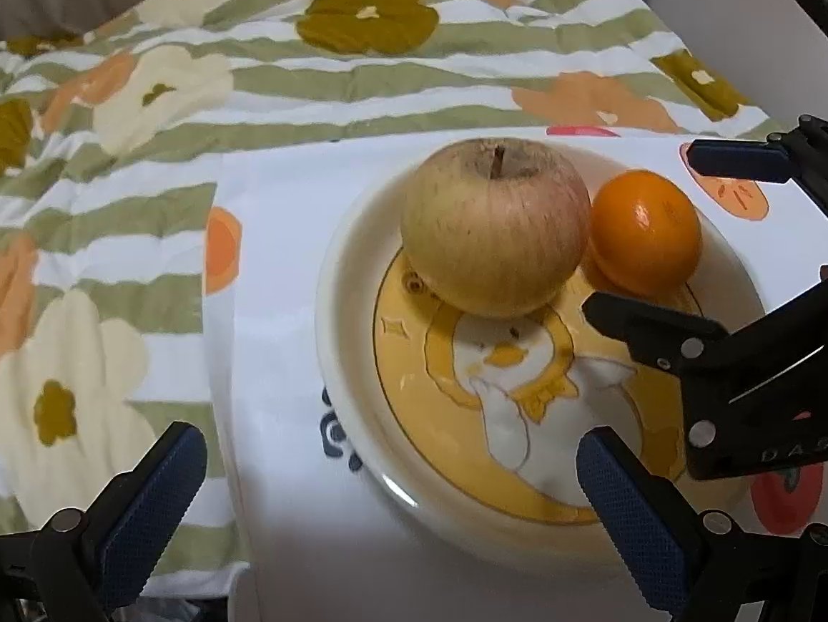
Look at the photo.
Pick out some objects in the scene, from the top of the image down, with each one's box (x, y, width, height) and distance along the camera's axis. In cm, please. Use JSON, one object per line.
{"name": "yellow duck plate", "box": [317, 168, 447, 403], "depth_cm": 15.7}
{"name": "orange fruit", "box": [585, 170, 117, 128], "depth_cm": 15.8}

